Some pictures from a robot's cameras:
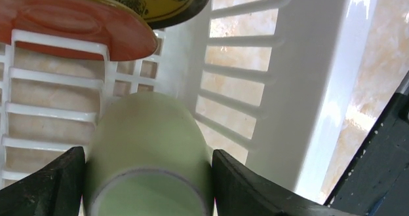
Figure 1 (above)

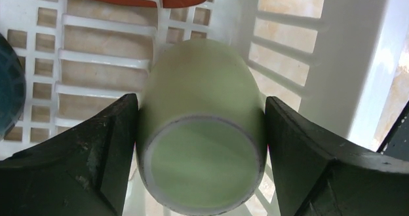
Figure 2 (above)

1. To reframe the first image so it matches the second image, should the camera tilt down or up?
Down
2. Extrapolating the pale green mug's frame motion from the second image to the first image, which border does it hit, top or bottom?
Bottom
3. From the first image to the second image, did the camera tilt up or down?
Down
